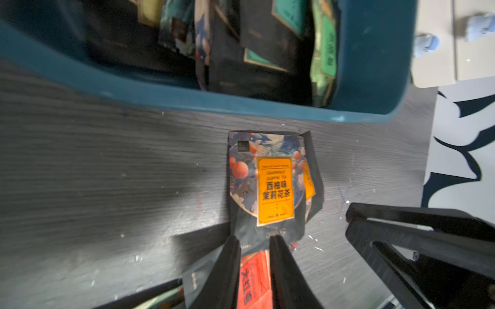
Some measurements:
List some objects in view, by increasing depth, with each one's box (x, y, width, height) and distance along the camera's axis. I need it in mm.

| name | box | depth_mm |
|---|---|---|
| black tea packet | [240, 0, 68, 74] | 94 |
| green label tea packet | [310, 0, 27, 107] | 122 |
| black tea packet | [229, 131, 77, 125] | 133 |
| red label tea packet | [237, 250, 36, 59] | 138 |
| black tea packet | [301, 131, 23, 91] | 174 |

